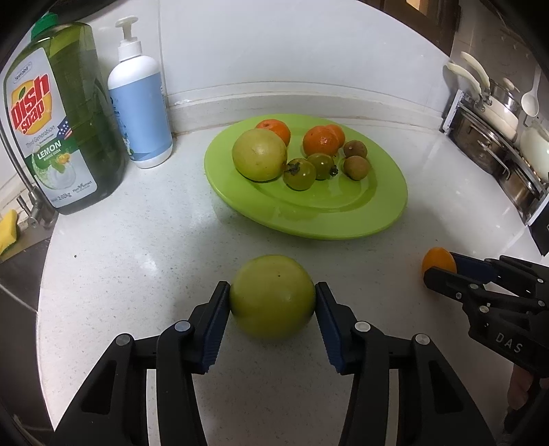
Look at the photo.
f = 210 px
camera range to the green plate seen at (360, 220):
0.164 metres.
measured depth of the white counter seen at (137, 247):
0.152 metres.
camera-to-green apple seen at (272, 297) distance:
0.092 metres.
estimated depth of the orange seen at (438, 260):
0.131 metres.
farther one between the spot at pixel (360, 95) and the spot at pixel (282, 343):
The spot at pixel (360, 95).
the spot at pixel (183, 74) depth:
0.209 metres.
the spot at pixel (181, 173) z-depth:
0.211 metres.
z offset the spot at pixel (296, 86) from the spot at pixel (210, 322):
0.201 metres.
